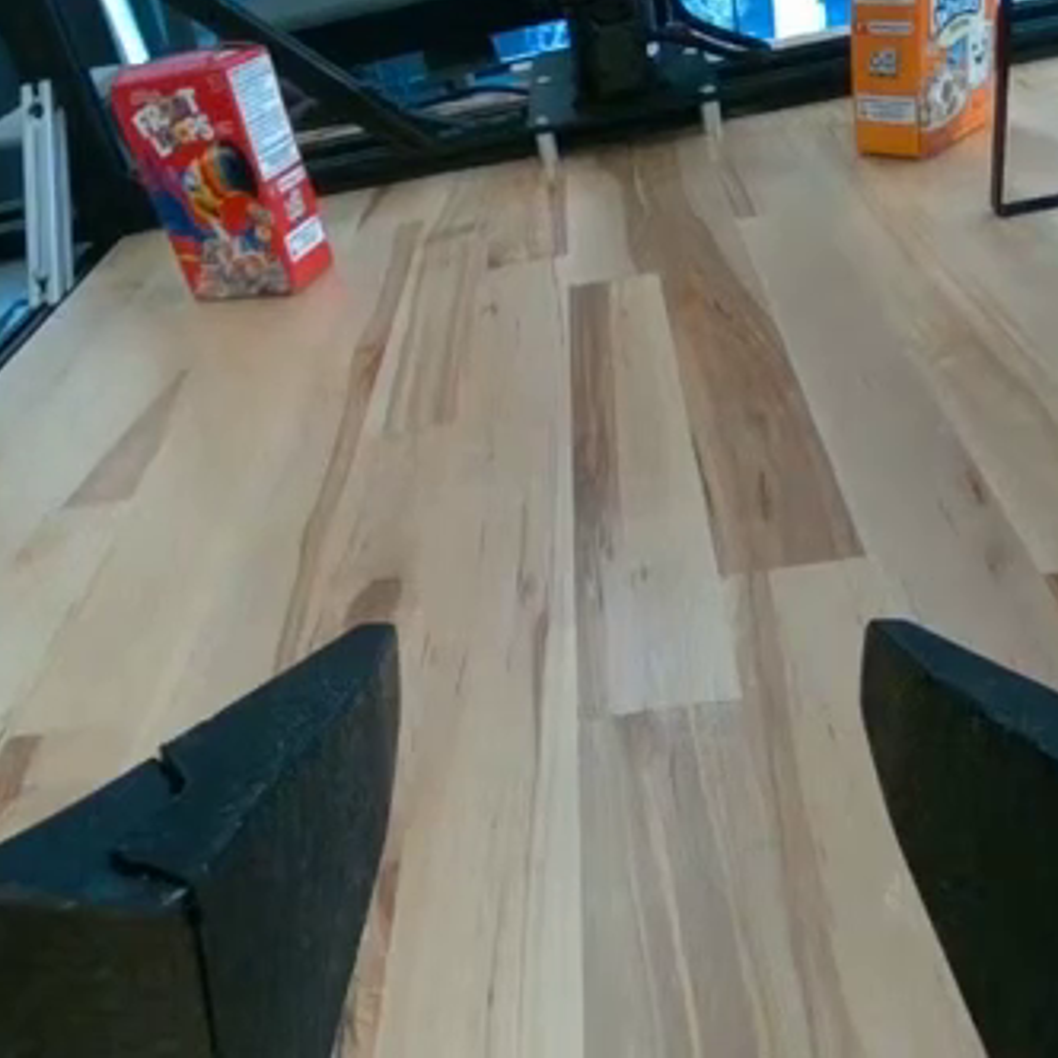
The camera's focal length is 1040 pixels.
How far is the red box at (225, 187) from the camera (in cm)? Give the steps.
Actual size ≈ 12.6 cm
Endpoints: (182, 54), (260, 293)
Size in pixels = √((260 - 182)² + (293 - 54)²) = 251 px
Depth = focal length · actual size / size in pixels = 1040 · 12.6 / 251 = 52.2 cm
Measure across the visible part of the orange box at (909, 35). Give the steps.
Actual size ≈ 7.7 cm
Endpoints: (852, 35), (992, 35)
Size in pixels = 992 - 852 = 140 px
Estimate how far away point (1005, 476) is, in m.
0.326
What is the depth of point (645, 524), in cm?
34.3
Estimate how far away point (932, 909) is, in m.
0.091
